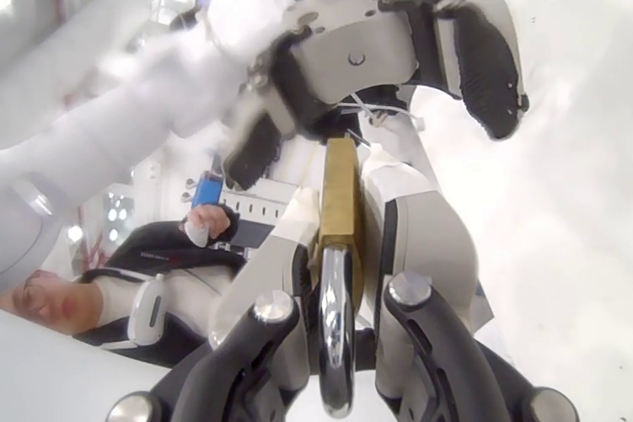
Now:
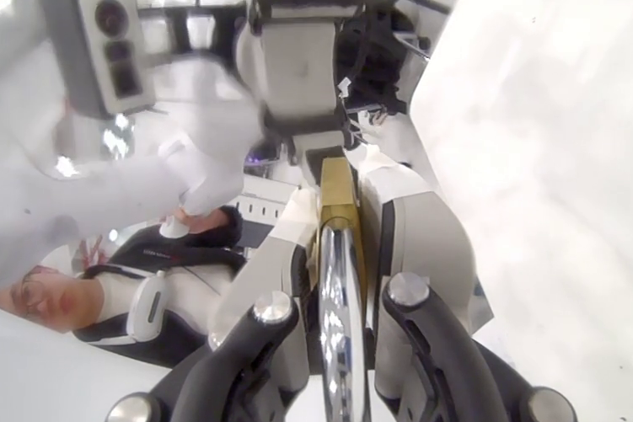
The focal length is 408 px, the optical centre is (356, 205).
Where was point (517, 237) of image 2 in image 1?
[518, 238]
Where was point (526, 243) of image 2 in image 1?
[527, 244]
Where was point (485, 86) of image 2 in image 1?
hidden
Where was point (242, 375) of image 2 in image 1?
on the gripper
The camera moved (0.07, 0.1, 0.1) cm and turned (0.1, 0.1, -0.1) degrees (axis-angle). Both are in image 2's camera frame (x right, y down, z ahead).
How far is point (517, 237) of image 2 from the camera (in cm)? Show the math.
Match in image 1: (518, 238)
Lens distortion: small
Corrected for the turn = (518, 238) rotated by (-0.1, -0.1, 0.1) degrees = (517, 239)
Shift in y = 239 - 237 = 2 px, too small to triangulate
Depth by eye: about 32.0 cm
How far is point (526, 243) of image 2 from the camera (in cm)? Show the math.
Match in image 1: (527, 244)
Lens distortion: small
Corrected for the turn = (527, 244) rotated by (-0.1, -0.1, 0.1) degrees = (526, 245)
Shift in y = 245 - 243 = 2 px, too small to triangulate
Depth by eye: about 30.9 cm
